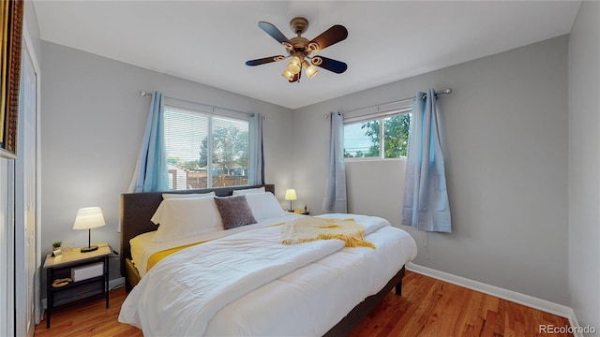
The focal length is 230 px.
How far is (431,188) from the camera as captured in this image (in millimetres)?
2740

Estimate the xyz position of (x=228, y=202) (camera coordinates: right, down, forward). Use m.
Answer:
(-0.83, 0.40, 2.69)

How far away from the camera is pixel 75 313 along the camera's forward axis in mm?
2084

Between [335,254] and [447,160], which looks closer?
[335,254]

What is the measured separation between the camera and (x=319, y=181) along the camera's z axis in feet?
13.3

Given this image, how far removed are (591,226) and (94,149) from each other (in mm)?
4244

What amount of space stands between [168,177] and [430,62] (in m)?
3.38

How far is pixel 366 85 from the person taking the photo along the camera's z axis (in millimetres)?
3332

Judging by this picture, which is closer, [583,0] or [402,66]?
[583,0]

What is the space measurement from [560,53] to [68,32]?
4396 mm

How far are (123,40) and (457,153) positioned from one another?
11.9ft

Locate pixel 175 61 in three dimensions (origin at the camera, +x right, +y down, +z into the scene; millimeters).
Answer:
(-1380, -1193, 2572)

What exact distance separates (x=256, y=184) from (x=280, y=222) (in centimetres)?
117

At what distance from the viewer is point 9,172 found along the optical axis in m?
1.23

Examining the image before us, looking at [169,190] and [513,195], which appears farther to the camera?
[169,190]

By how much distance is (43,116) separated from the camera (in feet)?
7.06

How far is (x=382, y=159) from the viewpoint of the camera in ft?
10.9

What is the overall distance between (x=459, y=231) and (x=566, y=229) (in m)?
0.82

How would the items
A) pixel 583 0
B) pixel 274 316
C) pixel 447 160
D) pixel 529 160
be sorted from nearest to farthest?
pixel 274 316
pixel 583 0
pixel 529 160
pixel 447 160

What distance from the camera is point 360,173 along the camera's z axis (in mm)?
3539

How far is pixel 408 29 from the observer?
2008mm

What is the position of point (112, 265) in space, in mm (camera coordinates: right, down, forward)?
(-2035, 1050, 2506)

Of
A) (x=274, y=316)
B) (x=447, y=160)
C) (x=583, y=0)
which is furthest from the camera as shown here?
(x=447, y=160)
